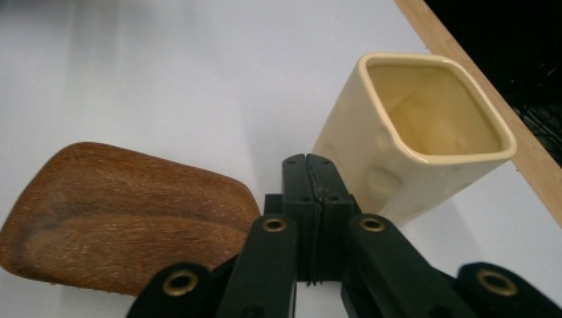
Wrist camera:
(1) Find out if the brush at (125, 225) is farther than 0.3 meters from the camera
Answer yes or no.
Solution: no
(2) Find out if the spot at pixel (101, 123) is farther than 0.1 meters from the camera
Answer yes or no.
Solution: yes
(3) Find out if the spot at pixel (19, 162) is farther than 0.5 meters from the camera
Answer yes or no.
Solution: no
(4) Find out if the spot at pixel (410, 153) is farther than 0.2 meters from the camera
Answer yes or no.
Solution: no
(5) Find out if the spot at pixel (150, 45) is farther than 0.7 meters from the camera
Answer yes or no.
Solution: no
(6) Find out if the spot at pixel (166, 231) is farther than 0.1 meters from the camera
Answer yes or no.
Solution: yes
